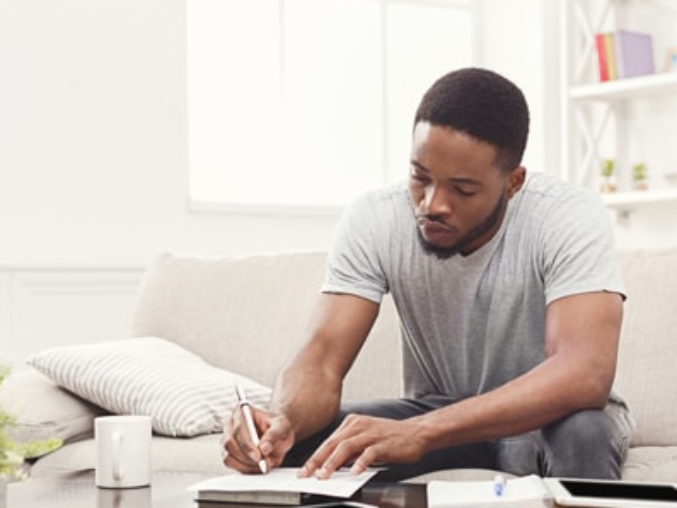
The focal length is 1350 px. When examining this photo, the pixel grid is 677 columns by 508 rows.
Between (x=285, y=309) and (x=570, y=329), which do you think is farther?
(x=285, y=309)

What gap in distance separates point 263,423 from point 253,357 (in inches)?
41.4

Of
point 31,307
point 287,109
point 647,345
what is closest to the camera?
point 647,345

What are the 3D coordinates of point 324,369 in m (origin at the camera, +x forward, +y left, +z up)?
(2.17, 0.02, -0.19)

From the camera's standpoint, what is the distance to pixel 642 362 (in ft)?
8.44

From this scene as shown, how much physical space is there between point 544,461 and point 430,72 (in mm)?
3262

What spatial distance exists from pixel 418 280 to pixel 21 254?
214 centimetres

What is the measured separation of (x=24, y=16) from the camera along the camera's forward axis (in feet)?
13.6

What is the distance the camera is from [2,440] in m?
1.49

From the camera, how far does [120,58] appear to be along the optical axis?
4.30 meters

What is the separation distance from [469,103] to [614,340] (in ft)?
1.41

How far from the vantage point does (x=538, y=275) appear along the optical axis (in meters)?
2.19

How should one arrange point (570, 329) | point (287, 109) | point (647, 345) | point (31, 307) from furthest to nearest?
point (287, 109) → point (31, 307) → point (647, 345) → point (570, 329)

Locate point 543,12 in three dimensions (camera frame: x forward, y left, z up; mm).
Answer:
(5043, -770, 908)

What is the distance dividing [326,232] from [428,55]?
875mm

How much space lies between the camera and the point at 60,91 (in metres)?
4.19

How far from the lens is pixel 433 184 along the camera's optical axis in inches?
81.5

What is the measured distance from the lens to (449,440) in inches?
73.8

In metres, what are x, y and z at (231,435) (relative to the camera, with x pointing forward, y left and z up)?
(1.86, 0.15, -0.25)

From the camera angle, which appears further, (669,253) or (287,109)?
(287,109)

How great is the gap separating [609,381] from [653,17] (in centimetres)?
323

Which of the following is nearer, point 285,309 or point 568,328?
point 568,328

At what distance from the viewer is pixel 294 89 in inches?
190
